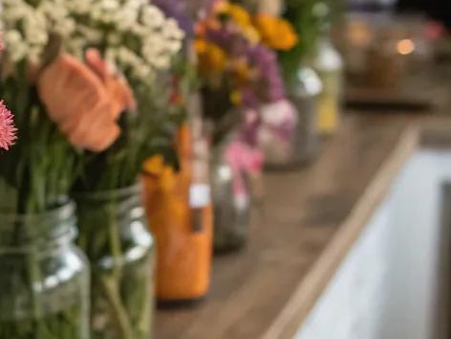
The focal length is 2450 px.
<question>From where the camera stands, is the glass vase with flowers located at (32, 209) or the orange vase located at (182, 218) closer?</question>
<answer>the glass vase with flowers</answer>
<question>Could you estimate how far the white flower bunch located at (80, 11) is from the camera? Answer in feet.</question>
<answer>approximately 5.2 feet</answer>
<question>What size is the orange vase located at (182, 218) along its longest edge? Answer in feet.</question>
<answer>approximately 0.4 feet</answer>
